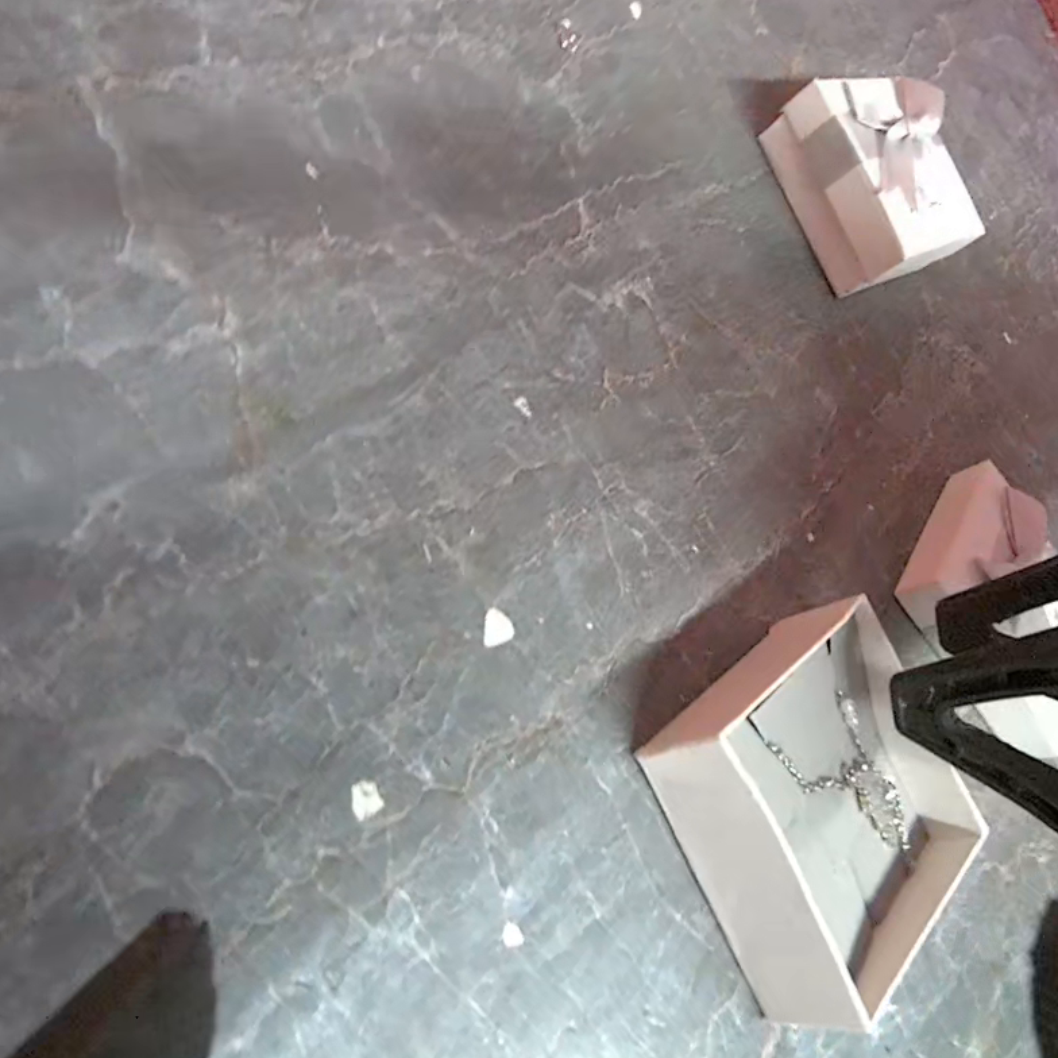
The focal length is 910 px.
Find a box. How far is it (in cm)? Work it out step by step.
Pixel: (879, 228)
Edges: (821, 79), (913, 270)
Size in the image = sqrt((913 - 821)^2 + (270 - 79)^2) = 212 px
Actual size ≈ 7.7 cm
Depth = focal length * actual size / size in the image = 910 * 7.7 / 212 = 33.1 cm
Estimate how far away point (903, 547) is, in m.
0.34
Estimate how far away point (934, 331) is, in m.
0.41
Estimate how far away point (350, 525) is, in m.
0.21
